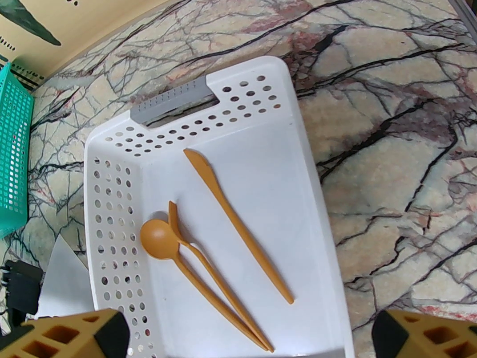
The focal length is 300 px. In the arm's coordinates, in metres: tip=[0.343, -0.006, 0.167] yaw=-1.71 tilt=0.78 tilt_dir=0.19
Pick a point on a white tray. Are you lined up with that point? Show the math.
White tray: pixel (308, 162)
Where the gripper would land if lowered straight down: (316, 264)
Error right in the image ≈ 0.004 m
Error up in the image ≈ 0.073 m
Image right, in the arm's axes = (cos(yaw), sin(yaw)) = (cos(-1.71), sin(-1.71)) = (-0.139, -0.990)
Image up, in the arm's axes = (-sin(yaw), cos(yaw)) = (0.990, -0.139)
Move = error right · image right + error up · image up = 0.004 · (-0.139, -0.990) + 0.073 · (0.990, -0.139) = (0.072, -0.014) m
Target = tip + move = (0.343, -0.006) + (0.072, -0.014) = (0.415, -0.020) m
Length of the move = √(0.072² + (-0.014)²) = 0.073 m
Lined up (within 0.02 m)? 0.073 ≥ 0.02, so no
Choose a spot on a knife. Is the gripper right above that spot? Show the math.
Knife: pixel (236, 225)
Where the gripper would land if lowered straight down: (316, 264)
Error right in the image ≈ -0.073 m
Error up in the image ≈ 0.036 m
Image right, in the arm's axes = (cos(yaw), sin(yaw)) = (cos(-1.71), sin(-1.71)) = (-0.139, -0.990)
Image up, in the arm's axes = (-sin(yaw), cos(yaw)) = (0.990, -0.139)
Move = error right · image right + error up · image up = -0.073 · (-0.139, -0.990) + 0.036 · (0.990, -0.139) = (0.046, 0.067) m
Target = tip + move = (0.343, -0.006) + (0.046, 0.067) = (0.389, 0.061) m
Length of the move = √(0.046² + 0.067²) = 0.081 m
Lined up (within 0.02 m)? 0.081 ≥ 0.02, so no
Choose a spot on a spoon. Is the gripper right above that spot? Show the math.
Spoon: pixel (159, 240)
Where the gripper would land if lowered straight down: (316, 264)
Error right in the image ≈ -0.158 m
Error up in the image ≈ 0.020 m
Image right, in the arm's axes = (cos(yaw), sin(yaw)) = (cos(-1.71), sin(-1.71)) = (-0.139, -0.990)
Image up, in the arm's axes = (-sin(yaw), cos(yaw)) = (0.990, -0.139)
Move = error right · image right + error up · image up = -0.158 · (-0.139, -0.990) + 0.020 · (0.990, -0.139) = (0.042, 0.154) m
Target = tip + move = (0.343, -0.006) + (0.042, 0.154) = (0.385, 0.148) m
Length of the move = √(0.042² + 0.154²) = 0.160 m
Lined up (within 0.02 m)? 0.160 ≥ 0.02, so no
